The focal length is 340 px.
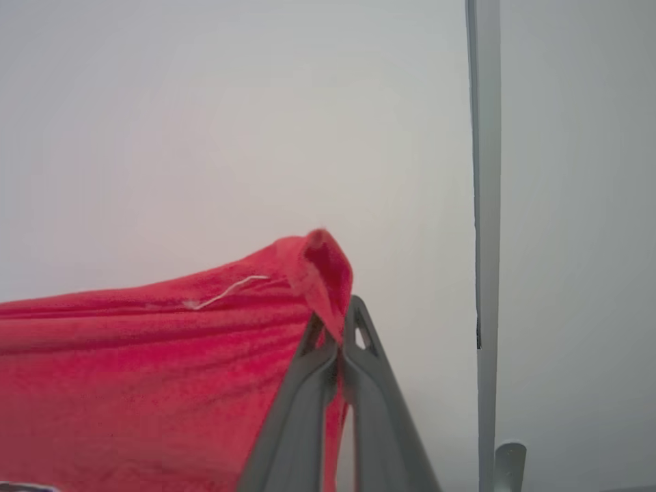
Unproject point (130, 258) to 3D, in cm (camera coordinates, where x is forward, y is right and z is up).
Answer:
(43.0, -25.1, -1.6)

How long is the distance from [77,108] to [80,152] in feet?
0.17

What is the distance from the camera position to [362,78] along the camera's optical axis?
1.239ft

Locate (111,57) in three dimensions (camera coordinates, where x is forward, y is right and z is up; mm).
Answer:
(384, -250, 218)

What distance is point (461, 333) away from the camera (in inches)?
16.88

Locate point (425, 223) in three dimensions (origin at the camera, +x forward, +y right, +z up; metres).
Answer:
(0.403, 0.117, 0.027)

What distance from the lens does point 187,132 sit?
0.40m

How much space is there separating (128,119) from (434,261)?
401mm

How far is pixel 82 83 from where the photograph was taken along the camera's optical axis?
0.39 m

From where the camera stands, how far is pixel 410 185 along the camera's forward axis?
39.7cm

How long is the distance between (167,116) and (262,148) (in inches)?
4.59

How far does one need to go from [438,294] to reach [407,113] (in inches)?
8.69

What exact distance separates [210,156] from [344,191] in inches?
6.51

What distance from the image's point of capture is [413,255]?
0.41 metres

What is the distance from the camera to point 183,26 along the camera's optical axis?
37.5 centimetres

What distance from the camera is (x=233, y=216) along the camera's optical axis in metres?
0.42

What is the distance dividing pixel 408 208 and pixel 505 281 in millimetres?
167

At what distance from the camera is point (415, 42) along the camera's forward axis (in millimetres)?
367
